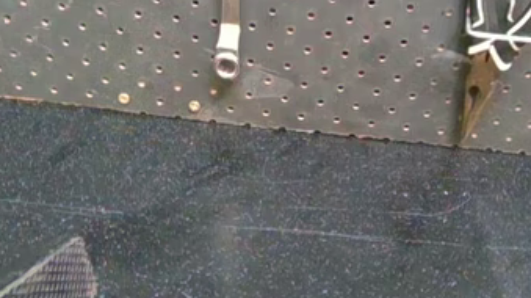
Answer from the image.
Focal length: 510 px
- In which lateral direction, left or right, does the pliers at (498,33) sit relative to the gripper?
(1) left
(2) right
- 2
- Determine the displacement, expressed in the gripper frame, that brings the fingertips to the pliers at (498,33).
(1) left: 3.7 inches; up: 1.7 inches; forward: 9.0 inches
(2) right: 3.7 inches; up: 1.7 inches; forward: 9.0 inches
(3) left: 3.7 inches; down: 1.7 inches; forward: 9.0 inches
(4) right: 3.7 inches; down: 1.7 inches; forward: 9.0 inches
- 4
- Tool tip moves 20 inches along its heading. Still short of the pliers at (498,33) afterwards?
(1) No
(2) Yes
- 1
